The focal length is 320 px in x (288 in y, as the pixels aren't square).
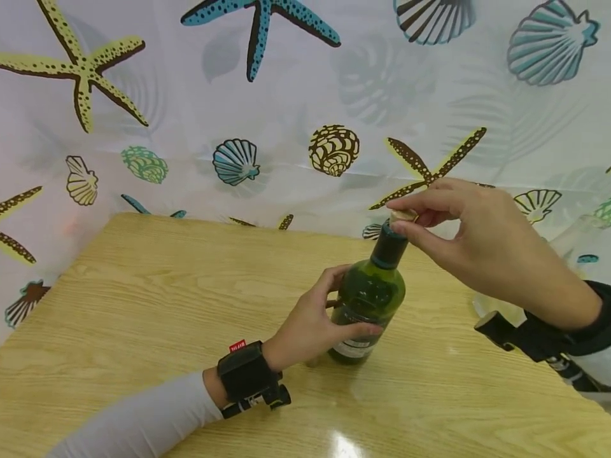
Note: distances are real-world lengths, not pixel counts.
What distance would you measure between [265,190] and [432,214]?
0.380m

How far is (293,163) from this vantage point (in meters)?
0.555

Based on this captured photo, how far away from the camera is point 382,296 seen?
0.361 meters

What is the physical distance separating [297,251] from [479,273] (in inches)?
17.99

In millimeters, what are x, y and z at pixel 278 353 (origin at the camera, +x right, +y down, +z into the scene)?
(-30, 151, 350)

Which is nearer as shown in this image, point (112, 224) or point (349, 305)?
point (349, 305)

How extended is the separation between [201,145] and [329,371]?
18.02 inches

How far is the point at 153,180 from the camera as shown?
24.50 inches

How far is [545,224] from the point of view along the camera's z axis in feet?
2.023

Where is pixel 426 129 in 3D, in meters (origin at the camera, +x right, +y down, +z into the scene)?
(0.180, -0.165, 0.484)

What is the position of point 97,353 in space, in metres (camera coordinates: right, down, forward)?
(-0.309, 0.205, 0.464)

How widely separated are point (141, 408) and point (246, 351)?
0.374 ft

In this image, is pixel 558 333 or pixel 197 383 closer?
pixel 558 333

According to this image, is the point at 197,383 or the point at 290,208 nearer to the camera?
the point at 197,383

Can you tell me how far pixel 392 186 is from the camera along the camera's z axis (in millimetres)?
565

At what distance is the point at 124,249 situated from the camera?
2.043 feet

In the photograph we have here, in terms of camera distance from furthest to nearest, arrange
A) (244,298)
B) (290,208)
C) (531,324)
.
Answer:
(290,208) > (244,298) > (531,324)

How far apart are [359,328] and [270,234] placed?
36.6cm

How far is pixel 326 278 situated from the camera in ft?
1.276

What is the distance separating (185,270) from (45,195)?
10.22 inches

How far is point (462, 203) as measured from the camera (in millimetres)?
229

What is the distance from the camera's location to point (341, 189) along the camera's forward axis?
58.7cm

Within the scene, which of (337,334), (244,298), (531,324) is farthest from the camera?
(244,298)
